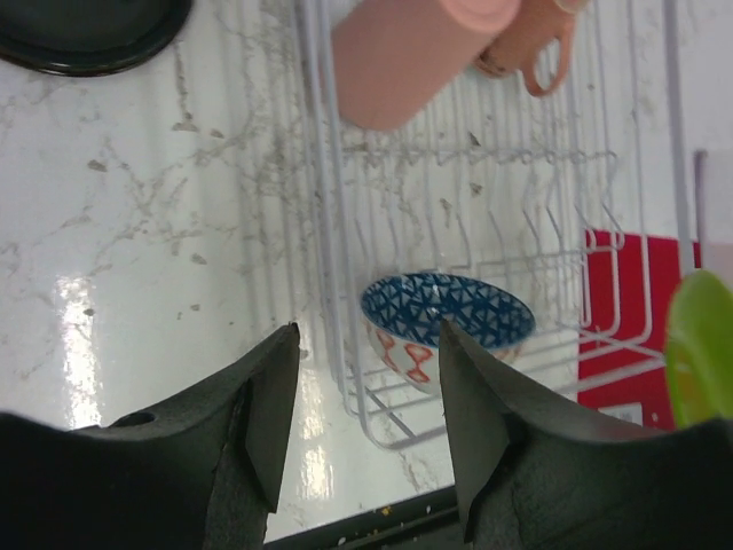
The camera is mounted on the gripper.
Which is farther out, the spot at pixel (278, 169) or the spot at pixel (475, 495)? The spot at pixel (278, 169).
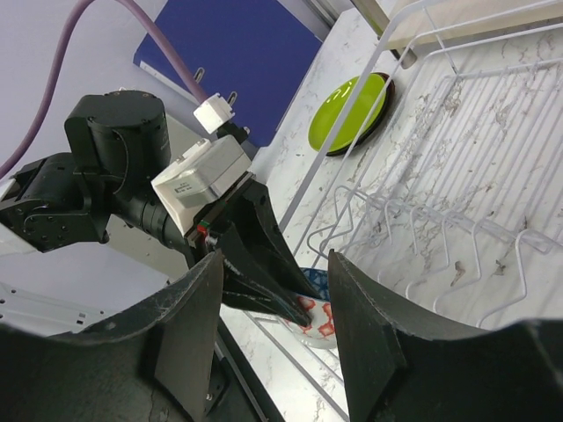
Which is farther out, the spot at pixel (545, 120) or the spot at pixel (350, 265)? The spot at pixel (545, 120).
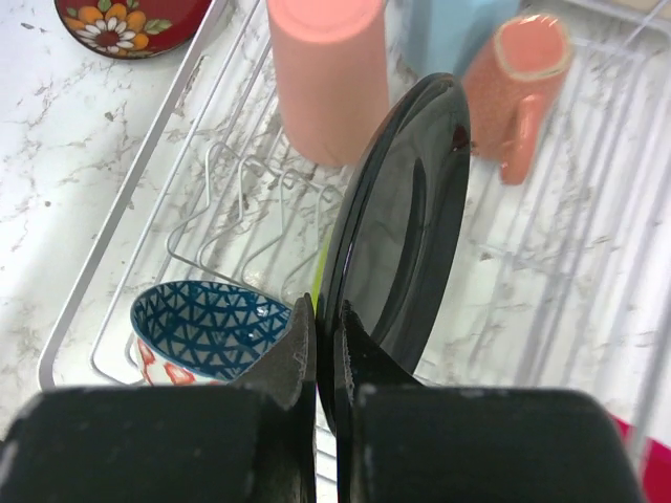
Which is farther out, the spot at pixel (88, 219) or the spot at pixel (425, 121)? The spot at pixel (88, 219).
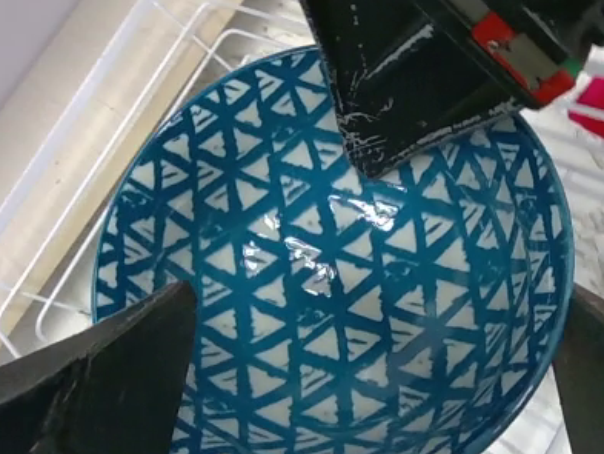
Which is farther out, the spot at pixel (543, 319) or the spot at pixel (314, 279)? The spot at pixel (314, 279).
